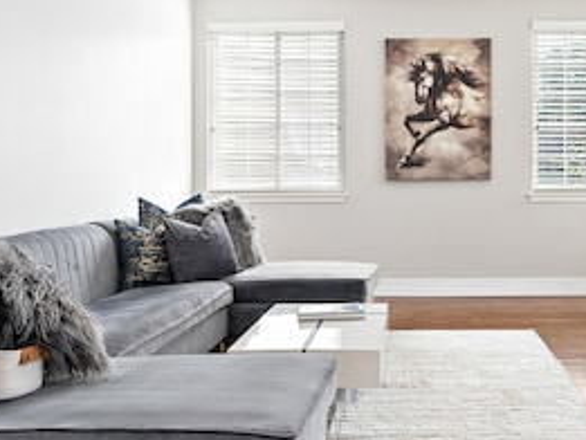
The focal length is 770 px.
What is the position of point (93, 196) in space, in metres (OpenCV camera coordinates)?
(-1.19, -0.14, 5.01)

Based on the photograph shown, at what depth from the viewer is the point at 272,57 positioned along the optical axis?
22.2 feet

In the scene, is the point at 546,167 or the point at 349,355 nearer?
the point at 349,355

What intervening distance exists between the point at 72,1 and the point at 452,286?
144 inches

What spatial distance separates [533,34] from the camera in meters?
6.32

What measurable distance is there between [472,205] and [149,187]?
2.63 metres

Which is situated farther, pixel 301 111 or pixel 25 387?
pixel 301 111

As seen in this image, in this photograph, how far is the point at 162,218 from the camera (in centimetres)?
474

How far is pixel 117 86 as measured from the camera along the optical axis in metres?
5.35

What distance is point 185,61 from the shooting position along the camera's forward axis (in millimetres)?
6720

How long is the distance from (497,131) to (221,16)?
2.58 meters

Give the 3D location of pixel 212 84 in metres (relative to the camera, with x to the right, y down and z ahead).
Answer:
(-0.66, -1.18, 6.90)

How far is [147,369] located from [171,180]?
4.18 metres

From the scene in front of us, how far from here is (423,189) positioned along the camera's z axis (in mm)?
6532

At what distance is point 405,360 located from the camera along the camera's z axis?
13.6 feet

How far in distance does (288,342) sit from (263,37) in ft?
14.0

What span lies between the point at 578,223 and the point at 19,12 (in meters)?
4.51

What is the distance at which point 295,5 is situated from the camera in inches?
263

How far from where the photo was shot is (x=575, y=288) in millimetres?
6343

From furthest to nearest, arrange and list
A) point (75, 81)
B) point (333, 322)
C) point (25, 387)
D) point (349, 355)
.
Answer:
point (75, 81) > point (333, 322) > point (349, 355) > point (25, 387)

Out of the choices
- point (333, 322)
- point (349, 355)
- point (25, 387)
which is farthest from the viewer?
point (333, 322)

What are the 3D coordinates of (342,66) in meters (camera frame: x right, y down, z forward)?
(0.44, -1.32, 6.62)
